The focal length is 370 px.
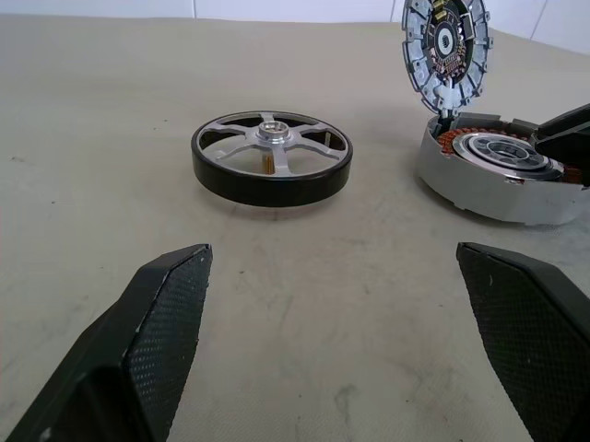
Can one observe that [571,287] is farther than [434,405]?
No

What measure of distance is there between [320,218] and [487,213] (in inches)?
3.57

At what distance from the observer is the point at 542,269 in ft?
0.242

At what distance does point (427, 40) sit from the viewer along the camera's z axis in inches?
8.86

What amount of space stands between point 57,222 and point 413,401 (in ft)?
0.550

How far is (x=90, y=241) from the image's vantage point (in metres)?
0.160

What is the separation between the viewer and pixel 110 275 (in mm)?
145

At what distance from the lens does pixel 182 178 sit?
0.210 metres

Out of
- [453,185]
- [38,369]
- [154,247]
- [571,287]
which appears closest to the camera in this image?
[571,287]

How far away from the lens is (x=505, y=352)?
0.080 meters

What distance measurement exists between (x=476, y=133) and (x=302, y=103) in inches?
5.67

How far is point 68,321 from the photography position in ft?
0.415

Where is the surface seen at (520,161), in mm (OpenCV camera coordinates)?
(125, -34, 205)

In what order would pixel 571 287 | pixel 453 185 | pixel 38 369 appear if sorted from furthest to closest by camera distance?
1. pixel 453 185
2. pixel 38 369
3. pixel 571 287

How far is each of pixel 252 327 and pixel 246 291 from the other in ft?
0.058

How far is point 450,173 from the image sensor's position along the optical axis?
203 mm

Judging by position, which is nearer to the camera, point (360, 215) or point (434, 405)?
point (434, 405)

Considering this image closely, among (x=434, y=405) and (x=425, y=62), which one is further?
(x=425, y=62)

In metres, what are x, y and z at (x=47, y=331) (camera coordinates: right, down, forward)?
(-0.085, 0.037, 0.123)

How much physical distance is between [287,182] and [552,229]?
149 millimetres

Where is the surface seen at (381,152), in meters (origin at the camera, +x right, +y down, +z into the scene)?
(0.058, -0.049, 0.256)

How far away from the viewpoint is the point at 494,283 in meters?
0.084

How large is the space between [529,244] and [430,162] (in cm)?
6.8
